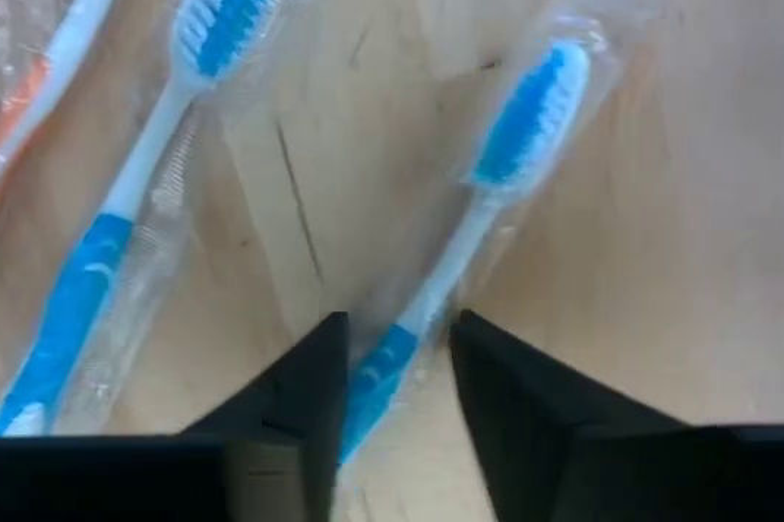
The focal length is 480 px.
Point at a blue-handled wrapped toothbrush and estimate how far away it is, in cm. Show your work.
Pixel: (486, 215)
Opposite edges: (350, 457), (577, 43)
Apparent span = sqrt((577 - 350)^2 + (457 - 43)^2) = 472 px
Actual span ≈ 9.3 cm
Depth = focal length * actual span / apparent span = 480 * 9.3 / 472 = 9.5 cm
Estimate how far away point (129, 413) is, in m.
0.107
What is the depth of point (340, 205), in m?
0.091
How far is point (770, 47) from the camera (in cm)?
8.6
